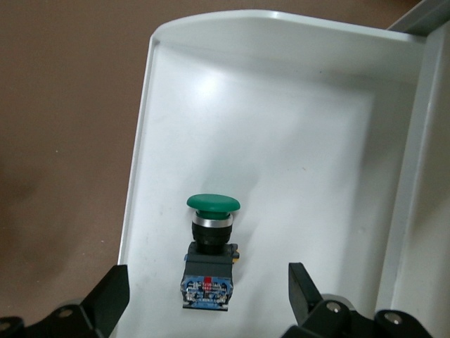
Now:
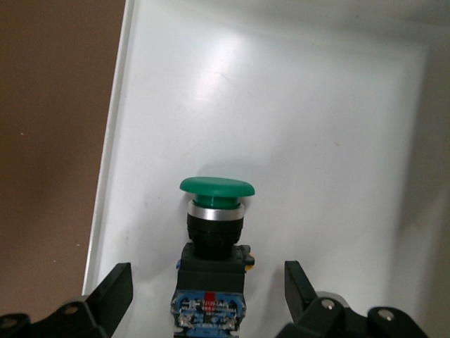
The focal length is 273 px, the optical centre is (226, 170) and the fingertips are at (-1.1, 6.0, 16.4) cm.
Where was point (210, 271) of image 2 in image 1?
[208, 262]
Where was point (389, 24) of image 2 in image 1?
[345, 78]
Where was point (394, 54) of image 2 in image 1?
[349, 100]
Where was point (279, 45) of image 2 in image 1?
[261, 94]
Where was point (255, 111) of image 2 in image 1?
[243, 144]
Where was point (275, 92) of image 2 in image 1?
[258, 130]
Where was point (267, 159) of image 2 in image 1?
[252, 179]
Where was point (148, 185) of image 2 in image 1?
[162, 199]
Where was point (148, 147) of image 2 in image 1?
[162, 171]
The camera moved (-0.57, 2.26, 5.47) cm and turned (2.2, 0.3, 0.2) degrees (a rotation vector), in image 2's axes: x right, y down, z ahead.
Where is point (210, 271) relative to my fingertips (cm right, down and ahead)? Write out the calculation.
Match in image 1: (208, 262)
Lens distortion: small
Without the rotation = (208, 262) rotated by (-2.2, -0.3, -0.2) degrees = (207, 274)
Parallax in x = 207 - 210 = -3 px, too small to triangulate
Depth by eye ≈ 12.9 cm
Right of the camera = (x - centre x) * depth / focal length = (210 - 226) * 12.9 / 273 = -0.8 cm
Down from the camera = (y - centre y) * depth / focal length = (271 - 170) * 12.9 / 273 = 4.8 cm
From the fingertips = (right, down, depth) - fingertips = (-0.8, 4.8, 12.9) - (-1.1, 6.0, 16.4) = (0.3, -1.2, -3.5) cm
Between the fingers? maybe
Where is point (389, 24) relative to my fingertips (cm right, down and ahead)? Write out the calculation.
Match in image 1: (345, 78)
Lens distortion: small
Without the rotation = (345, 78) rotated by (-2.2, -0.3, -0.2) degrees = (342, 89)
Parallax in y = 89 - 24 = 65 px
Pixels from centre = 89 - 170 = -81 px
Depth = (focal length * move down - pixels from centre * move ahead) / parallax = (273 * 2.26 - (-81) * 5.47) / 65 = (616.98 - (-443.07)) / 65 = 1060.05 / 65 = 16.3 cm
Right of the camera ≈ 9.9 cm
Down from the camera ≈ -8.8 cm
From the fingertips = (right, down, depth) - fingertips = (9.9, -8.8, 16.3) - (-1.1, 6.0, 16.4) = (11.0, -14.8, -0.1) cm
Between the fingers? no
